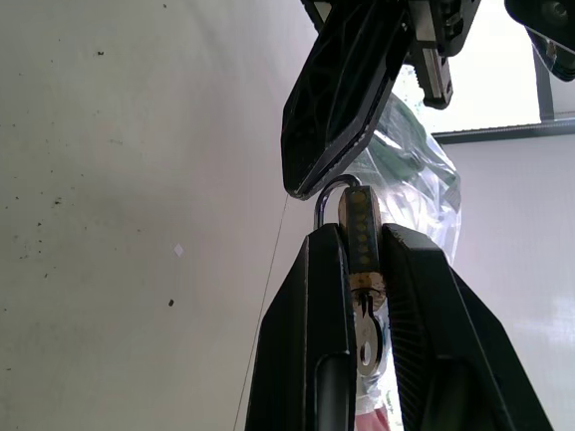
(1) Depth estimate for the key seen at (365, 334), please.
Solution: 8.2 centimeters.
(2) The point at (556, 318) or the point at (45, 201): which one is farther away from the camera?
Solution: The point at (556, 318) is more distant.
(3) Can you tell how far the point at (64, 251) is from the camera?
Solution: The camera is 14.4 centimeters from the point at (64, 251).
